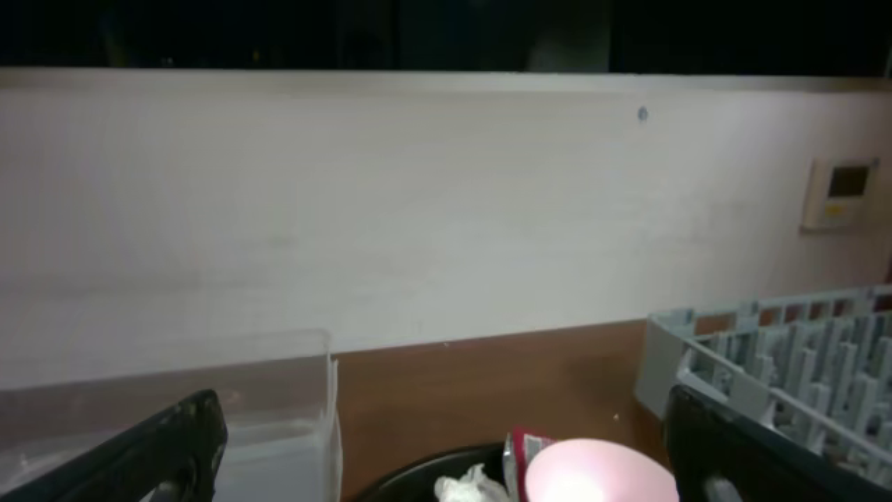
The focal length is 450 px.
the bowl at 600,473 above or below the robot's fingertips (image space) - below
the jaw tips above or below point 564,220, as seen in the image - below
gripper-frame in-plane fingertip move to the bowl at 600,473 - right by 12.9 cm and down by 26.2 cm
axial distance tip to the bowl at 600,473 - 18.8 cm
